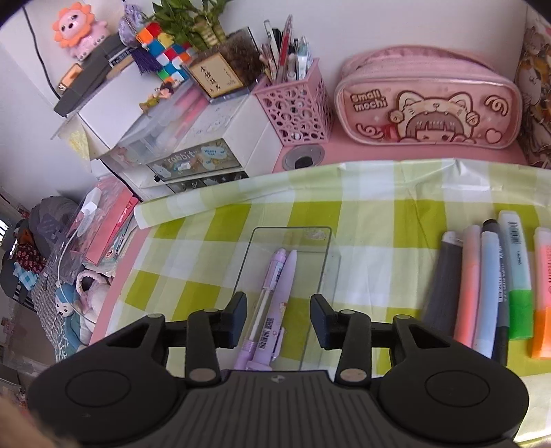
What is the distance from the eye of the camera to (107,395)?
0.040 meters

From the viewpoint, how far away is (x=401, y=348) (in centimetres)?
6.6

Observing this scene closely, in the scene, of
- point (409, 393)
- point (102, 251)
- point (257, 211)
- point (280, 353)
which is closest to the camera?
point (409, 393)

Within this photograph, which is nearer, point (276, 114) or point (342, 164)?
point (342, 164)

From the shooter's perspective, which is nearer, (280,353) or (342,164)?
(280,353)

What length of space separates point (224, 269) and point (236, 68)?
0.791ft

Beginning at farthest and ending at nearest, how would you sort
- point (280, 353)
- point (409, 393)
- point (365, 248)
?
point (365, 248) → point (280, 353) → point (409, 393)

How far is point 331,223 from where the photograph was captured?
25.8cm

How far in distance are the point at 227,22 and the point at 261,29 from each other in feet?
0.161

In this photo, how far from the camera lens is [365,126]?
0.858 ft

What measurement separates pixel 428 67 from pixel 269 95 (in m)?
0.193

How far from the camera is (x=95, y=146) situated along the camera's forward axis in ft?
0.798

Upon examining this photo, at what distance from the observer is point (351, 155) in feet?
0.977

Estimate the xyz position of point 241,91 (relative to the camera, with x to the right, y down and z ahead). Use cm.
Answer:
(-4.5, -18.7, 28.5)

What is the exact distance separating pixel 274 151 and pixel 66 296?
0.776m

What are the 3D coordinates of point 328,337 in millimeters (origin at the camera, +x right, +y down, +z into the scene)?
(20, 37, 92)

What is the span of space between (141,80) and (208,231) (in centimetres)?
23.8

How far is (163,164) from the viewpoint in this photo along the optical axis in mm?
311

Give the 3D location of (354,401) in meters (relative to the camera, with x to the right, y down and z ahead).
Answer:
(0.017, 0.036, 0.047)

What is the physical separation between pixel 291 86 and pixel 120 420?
12.57 inches

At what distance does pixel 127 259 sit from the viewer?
1.250ft

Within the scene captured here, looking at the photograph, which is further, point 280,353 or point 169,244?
point 169,244

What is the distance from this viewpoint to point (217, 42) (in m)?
0.245
